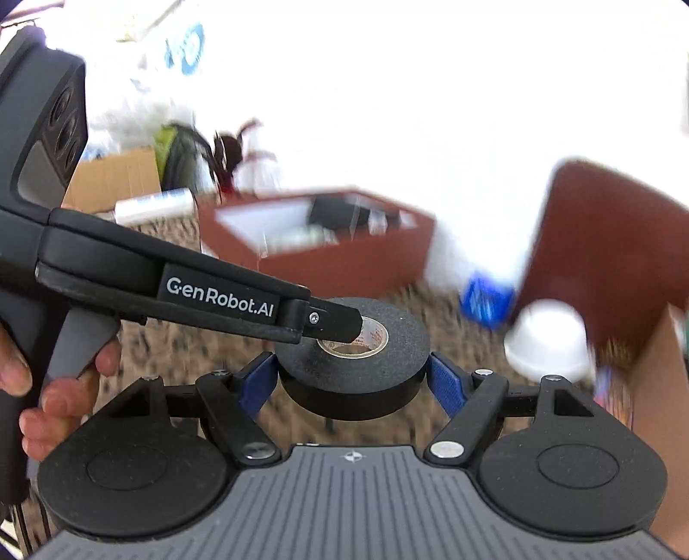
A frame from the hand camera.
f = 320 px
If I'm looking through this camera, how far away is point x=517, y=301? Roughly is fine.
approximately 41 cm

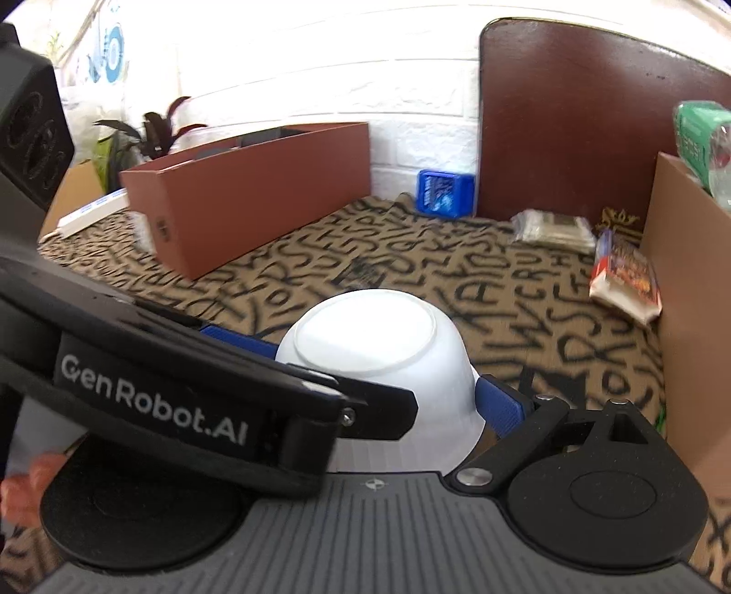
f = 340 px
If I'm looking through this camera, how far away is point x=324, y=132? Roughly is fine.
approximately 36 cm

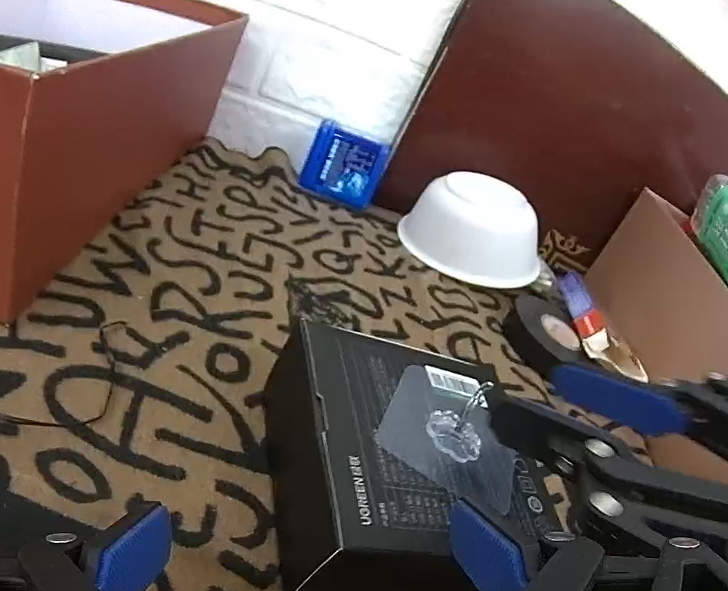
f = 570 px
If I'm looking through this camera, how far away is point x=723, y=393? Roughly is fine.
approximately 19 cm

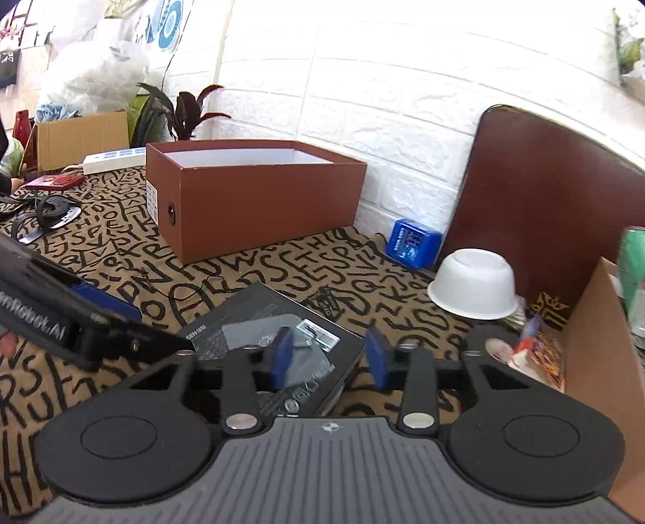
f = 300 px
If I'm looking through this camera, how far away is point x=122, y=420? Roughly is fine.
approximately 5 cm

